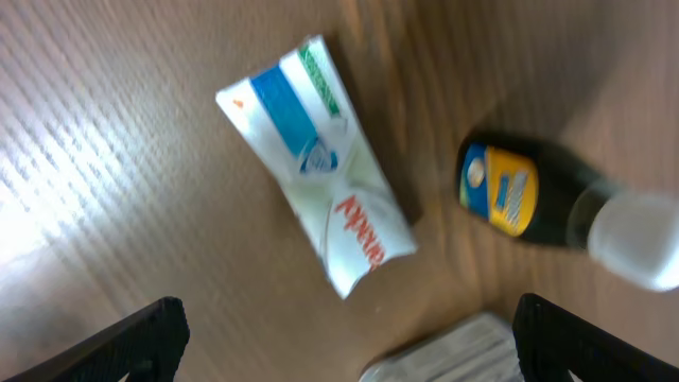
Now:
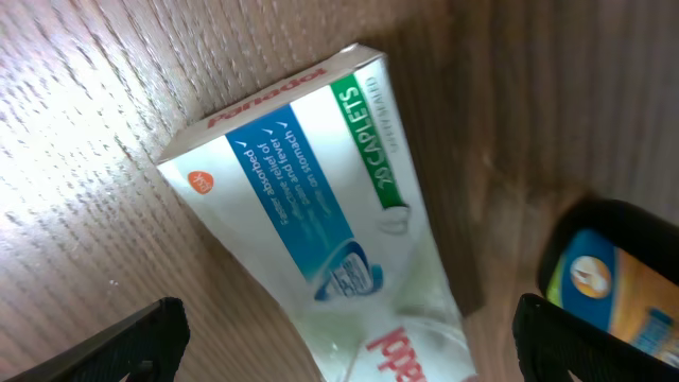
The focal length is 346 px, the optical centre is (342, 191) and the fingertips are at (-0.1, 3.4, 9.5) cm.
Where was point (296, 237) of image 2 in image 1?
[287, 133]
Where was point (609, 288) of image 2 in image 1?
[483, 175]
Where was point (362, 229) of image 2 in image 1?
[321, 130]
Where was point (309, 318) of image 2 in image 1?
[298, 186]
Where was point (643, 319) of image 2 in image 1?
[499, 185]
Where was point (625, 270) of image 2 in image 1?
[489, 158]
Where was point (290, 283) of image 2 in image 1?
[285, 162]
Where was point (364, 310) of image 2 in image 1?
[329, 181]
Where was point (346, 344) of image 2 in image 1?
[321, 206]
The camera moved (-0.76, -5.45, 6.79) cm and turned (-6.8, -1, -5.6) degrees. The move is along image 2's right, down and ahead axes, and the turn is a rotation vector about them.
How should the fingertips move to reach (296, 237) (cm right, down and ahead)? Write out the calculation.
Same point in image 1: (287, 133)
Lens distortion: small
With the camera's turn undone = (287, 133) rotated by (6.8, 1, 5.6) degrees = (300, 85)
Shift in y = 85 - 237 = -152 px
Pixels from centre = 85 - 191 = -106 px
Depth = (focal length * move down - pixels from centre * move ahead) / shift = (346 * (-5.45) - (-106) * 6.79) / (-152) = (-1885.7 - (-719.74)) / (-152) = -1165.96 / (-152) = 7.7 cm
Right of the camera = (x - centre x) * depth / focal length = (296 - 342) * 7.7 / 346 = -1.0 cm
Down from the camera = (y - centre y) * depth / focal length = (237 - 191) * 7.7 / 346 = 1.0 cm
From the fingertips = (right, down, depth) - fingertips = (-1.0, 1.0, 7.7) - (-0.1, 3.4, 9.5) = (-0.9, -2.4, -1.8) cm
Would closing now pinch that exact spot? no
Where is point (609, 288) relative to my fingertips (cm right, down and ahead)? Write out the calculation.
Same point in image 1: (483, 175)
Lens distortion: small
With the camera's turn undone = (483, 175) rotated by (6.8, 1, 5.6) degrees = (495, 148)
Shift in y = 148 - 288 = -140 px
Pixels from centre = 148 - 191 = -43 px
Depth = (focal length * move down - pixels from centre * move ahead) / shift = (346 * (-5.45) - (-43) * 6.79) / (-140) = (-1885.7 - (-291.97)) / (-140) = -1593.73 / (-140) = 11.4 cm
Right of the camera = (x - centre x) * depth / focal length = (609 - 342) * 11.4 / 346 = 8.8 cm
Down from the camera = (y - centre y) * depth / focal length = (288 - 191) * 11.4 / 346 = 3.2 cm
From the fingertips = (right, down, depth) - fingertips = (8.8, 3.2, 11.4) - (-0.1, 3.4, 9.5) = (8.9, -0.2, 1.9) cm
Would closing now pinch that exact spot? no
